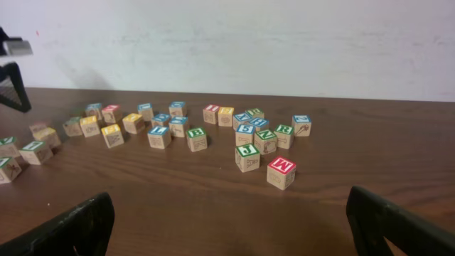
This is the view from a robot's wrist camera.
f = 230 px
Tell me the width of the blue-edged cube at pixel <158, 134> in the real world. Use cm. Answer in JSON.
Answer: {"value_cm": 3.9}
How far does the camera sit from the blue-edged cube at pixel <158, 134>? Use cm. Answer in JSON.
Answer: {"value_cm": 41.2}
